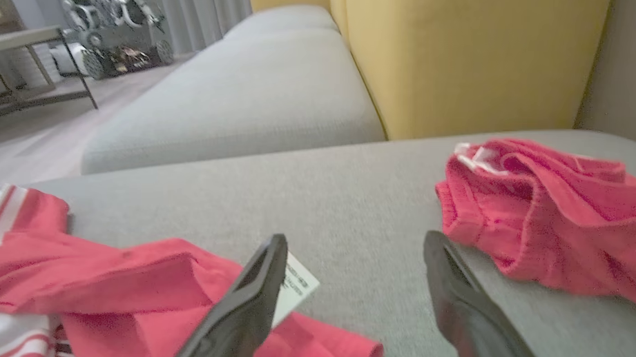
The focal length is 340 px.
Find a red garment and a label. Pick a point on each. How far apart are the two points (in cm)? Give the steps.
Red garment: at (592, 229), depth ≈ 15.9 cm
Label: at (294, 286), depth ≈ 16.9 cm
Gap across the image ≈ 14.5 cm
Depth gap = 16.9 - 15.9 = 1.0 cm
Distance = √(gap across the image² + depth gap²) = √(14.5² + 1.0²) = 14.5 cm
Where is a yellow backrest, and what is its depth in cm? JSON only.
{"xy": [460, 31], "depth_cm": 46.5}
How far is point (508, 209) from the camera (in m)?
0.230
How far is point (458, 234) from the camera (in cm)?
22.3
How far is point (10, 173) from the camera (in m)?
1.372
